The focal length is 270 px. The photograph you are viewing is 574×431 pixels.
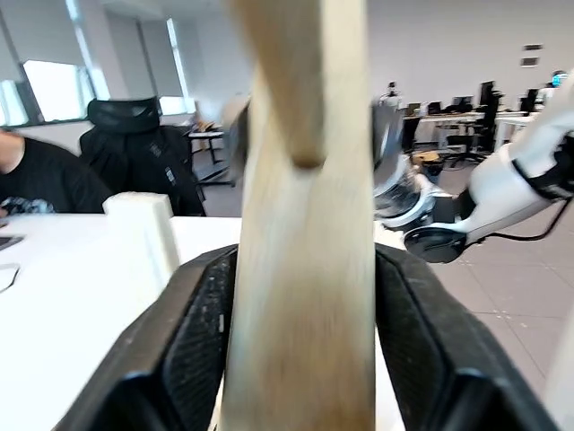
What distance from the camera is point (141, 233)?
0.597ft

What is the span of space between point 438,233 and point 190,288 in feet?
1.088

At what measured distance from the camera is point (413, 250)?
0.349m

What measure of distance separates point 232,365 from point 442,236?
325 mm

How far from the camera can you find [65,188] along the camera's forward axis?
0.840 meters

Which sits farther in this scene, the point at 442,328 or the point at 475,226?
the point at 475,226

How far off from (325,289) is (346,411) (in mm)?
29

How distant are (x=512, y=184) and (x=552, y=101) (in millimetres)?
78

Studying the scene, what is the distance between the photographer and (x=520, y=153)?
264 mm

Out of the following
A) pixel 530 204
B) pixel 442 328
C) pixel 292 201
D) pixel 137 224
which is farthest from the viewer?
pixel 530 204

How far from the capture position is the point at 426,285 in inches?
2.55

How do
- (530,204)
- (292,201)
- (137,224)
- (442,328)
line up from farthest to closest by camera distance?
(530,204) > (137,224) > (292,201) > (442,328)

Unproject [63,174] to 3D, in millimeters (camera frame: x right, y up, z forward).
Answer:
(-711, 179, 835)

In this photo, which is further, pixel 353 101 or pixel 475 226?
pixel 475 226

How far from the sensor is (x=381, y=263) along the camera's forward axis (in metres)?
0.078

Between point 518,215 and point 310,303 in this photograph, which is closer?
point 310,303

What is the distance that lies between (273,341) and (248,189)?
0.044 metres

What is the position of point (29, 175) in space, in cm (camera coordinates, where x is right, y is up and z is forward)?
(-79.9, 17.3, 81.2)

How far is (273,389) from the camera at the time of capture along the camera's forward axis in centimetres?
6.8

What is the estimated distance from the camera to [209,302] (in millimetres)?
67

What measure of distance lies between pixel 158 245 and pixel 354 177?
0.155m

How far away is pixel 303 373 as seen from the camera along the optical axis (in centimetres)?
6.8

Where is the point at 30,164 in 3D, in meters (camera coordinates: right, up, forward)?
(-0.794, 0.205, 0.809)
